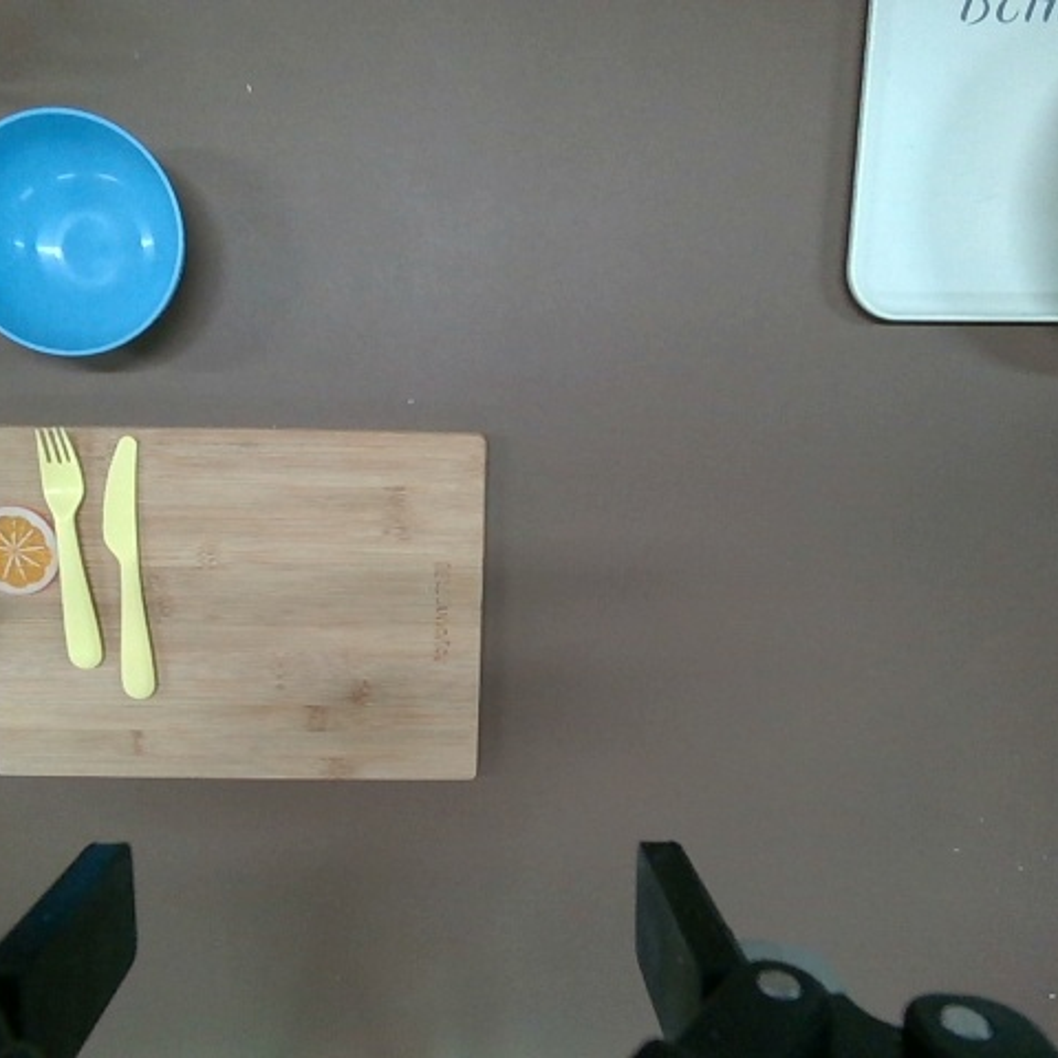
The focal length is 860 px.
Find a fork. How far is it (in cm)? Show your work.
Position in the image: (67, 549)
Opposite edges: (54, 428), (91, 667)
Span in pixels = √((91 − 54)² + (667 − 428)²) = 242 px
Physical span ≈ 15.9 cm
Distance from the camera = focal length × physical span ÷ span in pixels = 860 × 15.9 ÷ 242 = 56.5 cm
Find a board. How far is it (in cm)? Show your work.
Position in the image: (281, 598)
Opposite edges: (218, 776), (222, 430)
Span in pixels = √((222 − 218)² + (776 − 430)²) = 346 px
Physical span ≈ 23.6 cm
Distance from the camera = focal length × physical span ÷ span in pixels = 860 × 23.6 ÷ 346 = 58.7 cm
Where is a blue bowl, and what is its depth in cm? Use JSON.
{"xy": [62, 230], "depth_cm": 52.3}
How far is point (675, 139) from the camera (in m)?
0.53
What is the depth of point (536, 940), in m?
0.63
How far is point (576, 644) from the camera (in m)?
0.59
